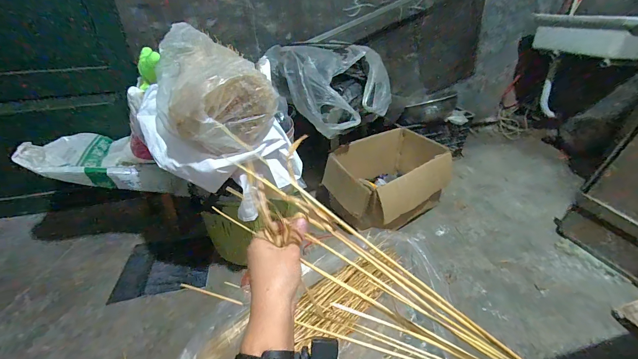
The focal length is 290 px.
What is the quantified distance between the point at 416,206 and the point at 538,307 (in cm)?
49.9

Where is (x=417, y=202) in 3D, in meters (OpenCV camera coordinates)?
(0.387, 0.090, 1.147)

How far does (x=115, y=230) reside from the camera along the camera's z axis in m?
1.168

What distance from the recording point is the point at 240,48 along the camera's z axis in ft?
4.625

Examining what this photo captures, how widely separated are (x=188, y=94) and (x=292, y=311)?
1.574 feet

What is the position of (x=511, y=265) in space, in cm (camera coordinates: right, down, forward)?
(72.5, 32.4, 109.6)

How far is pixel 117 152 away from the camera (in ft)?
4.042

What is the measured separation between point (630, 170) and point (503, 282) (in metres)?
0.594

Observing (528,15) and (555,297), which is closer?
(555,297)

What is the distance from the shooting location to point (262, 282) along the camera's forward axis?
0.313 m

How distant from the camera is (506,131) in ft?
7.195

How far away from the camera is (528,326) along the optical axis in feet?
2.982

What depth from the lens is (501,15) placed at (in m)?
1.714

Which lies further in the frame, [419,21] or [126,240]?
[419,21]

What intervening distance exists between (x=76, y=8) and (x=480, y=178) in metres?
1.937

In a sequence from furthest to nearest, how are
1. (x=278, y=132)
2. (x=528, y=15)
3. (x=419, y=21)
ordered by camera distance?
(x=528, y=15)
(x=419, y=21)
(x=278, y=132)

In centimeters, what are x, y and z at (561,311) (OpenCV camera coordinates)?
(79.6, 43.3, 95.5)

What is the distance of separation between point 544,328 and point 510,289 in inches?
5.39

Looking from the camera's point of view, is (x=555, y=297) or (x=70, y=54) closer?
(x=555, y=297)

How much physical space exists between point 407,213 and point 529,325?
1.677 feet

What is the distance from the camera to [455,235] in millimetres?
1211

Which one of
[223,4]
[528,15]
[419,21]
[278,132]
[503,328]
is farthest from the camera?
[528,15]

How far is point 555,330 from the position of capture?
910mm
